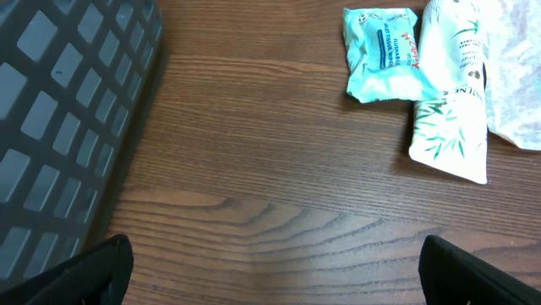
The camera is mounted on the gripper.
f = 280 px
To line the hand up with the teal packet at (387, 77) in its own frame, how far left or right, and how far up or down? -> 105 millimeters to the right, 24 millimeters up
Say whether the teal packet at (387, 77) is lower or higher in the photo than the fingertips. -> higher
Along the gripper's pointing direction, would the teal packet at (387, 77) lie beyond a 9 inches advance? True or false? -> false
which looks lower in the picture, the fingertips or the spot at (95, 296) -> the spot at (95, 296)
